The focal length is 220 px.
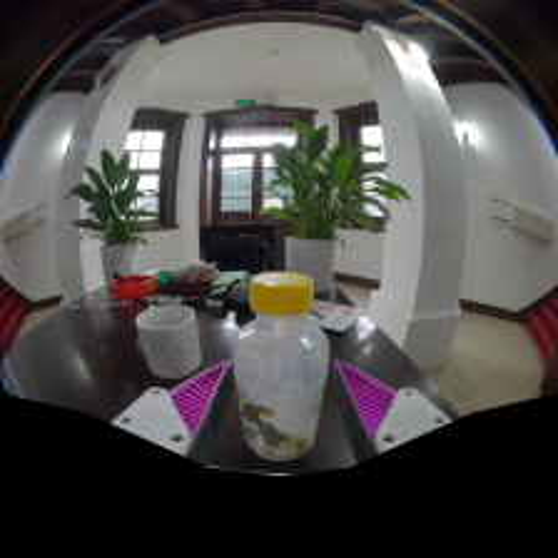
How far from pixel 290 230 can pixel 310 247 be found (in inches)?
118.76

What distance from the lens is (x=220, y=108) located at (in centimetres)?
271.3

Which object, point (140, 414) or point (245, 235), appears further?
point (245, 235)

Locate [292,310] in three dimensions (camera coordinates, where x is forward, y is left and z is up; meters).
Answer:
(0.118, -0.007, -0.017)

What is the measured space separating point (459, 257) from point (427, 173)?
541 mm

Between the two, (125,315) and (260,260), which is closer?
(125,315)

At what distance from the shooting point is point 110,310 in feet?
1.47

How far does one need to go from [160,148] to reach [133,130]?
673 millimetres

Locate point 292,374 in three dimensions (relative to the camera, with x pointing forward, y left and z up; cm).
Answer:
(11.7, -0.8, -5.6)

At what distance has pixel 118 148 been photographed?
108.2 centimetres

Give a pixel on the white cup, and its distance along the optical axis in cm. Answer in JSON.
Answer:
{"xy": [168, 337], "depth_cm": 23.7}

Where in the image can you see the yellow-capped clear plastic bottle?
[280,374]

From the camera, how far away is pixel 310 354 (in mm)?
122

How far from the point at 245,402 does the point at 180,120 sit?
403.7 cm

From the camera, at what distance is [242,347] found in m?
0.13

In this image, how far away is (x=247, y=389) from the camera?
126mm

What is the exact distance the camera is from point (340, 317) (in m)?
0.47

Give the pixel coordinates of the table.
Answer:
[75, 362]

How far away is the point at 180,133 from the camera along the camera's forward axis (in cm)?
272.9

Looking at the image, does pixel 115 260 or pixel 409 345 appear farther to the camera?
pixel 409 345
